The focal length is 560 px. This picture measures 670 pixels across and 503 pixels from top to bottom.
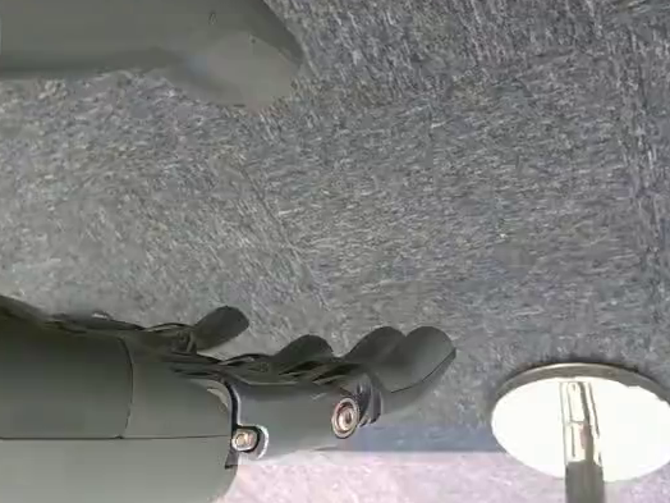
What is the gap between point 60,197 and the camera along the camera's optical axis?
0.95 metres

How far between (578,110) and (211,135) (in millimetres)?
490

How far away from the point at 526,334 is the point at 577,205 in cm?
27.2

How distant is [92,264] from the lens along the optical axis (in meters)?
1.05

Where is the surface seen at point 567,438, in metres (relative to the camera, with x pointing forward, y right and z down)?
(1.006, 0.408, 0.330)

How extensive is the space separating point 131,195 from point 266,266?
26.0 centimetres

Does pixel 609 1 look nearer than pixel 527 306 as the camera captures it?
Yes

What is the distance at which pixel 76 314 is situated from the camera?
117.2 cm

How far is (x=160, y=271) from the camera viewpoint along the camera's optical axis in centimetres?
102.4

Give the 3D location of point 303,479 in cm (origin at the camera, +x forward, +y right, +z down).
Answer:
(146.0, -8.5, 59.9)

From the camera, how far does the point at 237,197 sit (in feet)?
2.86

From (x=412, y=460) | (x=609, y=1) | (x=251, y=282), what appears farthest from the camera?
(x=412, y=460)

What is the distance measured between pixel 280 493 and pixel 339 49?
4.177ft

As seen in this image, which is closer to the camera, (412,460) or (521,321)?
(521,321)

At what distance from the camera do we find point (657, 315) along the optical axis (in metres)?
0.86

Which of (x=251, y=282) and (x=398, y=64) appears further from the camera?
(x=251, y=282)

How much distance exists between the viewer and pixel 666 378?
0.94m

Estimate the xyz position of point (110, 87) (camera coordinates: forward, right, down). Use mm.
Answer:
(783, -328, -239)

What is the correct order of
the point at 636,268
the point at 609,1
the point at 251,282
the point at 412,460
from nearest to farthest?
the point at 609,1, the point at 636,268, the point at 251,282, the point at 412,460

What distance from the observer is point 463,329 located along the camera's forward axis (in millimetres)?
968

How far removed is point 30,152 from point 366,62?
0.59m

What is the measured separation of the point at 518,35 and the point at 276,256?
0.50 m

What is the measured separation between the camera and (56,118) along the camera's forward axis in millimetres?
837
